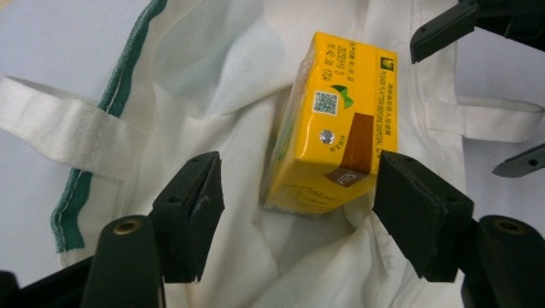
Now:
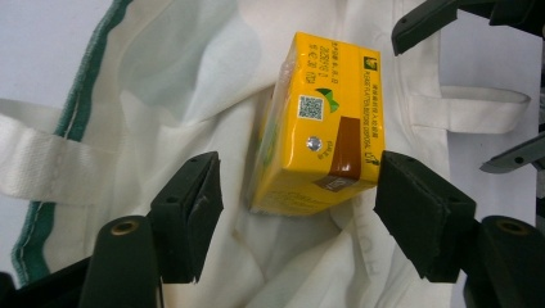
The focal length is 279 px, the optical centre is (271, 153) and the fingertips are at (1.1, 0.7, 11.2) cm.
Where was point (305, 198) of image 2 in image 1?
[317, 193]
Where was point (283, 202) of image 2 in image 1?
[296, 197]
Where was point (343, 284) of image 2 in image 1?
[360, 277]
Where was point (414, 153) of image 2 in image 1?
[430, 156]
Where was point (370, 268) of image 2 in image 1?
[388, 263]
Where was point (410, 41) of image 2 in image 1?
[428, 50]
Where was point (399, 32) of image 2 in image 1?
[417, 41]
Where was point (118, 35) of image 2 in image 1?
[158, 24]
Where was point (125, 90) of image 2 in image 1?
[155, 80]
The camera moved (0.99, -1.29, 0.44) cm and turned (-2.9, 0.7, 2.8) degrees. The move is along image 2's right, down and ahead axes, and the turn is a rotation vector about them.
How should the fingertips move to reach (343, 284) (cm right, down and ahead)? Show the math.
Same point in image 1: (360, 277)
Lens distortion: small
Without the rotation = (360, 277) rotated by (2.9, -0.7, -2.8) degrees = (360, 256)
Shift in y = 256 - 284 = -28 px
Pixels from centre = 256 - 153 = 103 px
Depth = (focal length · move down - pixels from centre · move ahead) / shift = (279 · (-1.29) - 103 · 0.44) / (-28) = (-359.91 - 45.32) / (-28) = -405.23 / (-28) = 14.5 cm
Right of the camera = (x - centre x) · depth / focal length = (343 - 271) · 14.5 / 279 = 3.7 cm
Down from the camera = (y - centre y) · depth / focal length = (284 - 153) · 14.5 / 279 = 6.8 cm
Offset = (right, down, depth) - fingertips = (3.7, 6.8, 14.5) - (1.1, 0.7, 11.2) = (2.6, 6.1, 3.3) cm
Between the fingers? no
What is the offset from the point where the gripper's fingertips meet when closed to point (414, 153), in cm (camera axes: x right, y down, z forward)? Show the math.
Same point in image 1: (430, 156)
Lens distortion: small
Without the rotation = (430, 156) rotated by (2.9, -0.7, -2.8) degrees = (425, 134)
Shift in y = 134 - 153 = -19 px
Pixels from centre = 134 - 153 = -19 px
Depth = (focal length · move down - pixels from centre · move ahead) / shift = (279 · (-1.29) - (-19) · 0.44) / (-19) = (-359.91 - (-8.36)) / (-19) = -351.55 / (-19) = 18.5 cm
Right of the camera = (x - centre x) · depth / focal length = (414 - 271) · 18.5 / 279 = 9.5 cm
Down from the camera = (y - centre y) · depth / focal length = (153 - 153) · 18.5 / 279 = 0.0 cm
Offset = (right, down, depth) - fingertips = (9.5, 0.0, 18.5) - (1.1, 0.7, 11.2) = (8.4, -0.7, 7.3) cm
Between the fingers? no
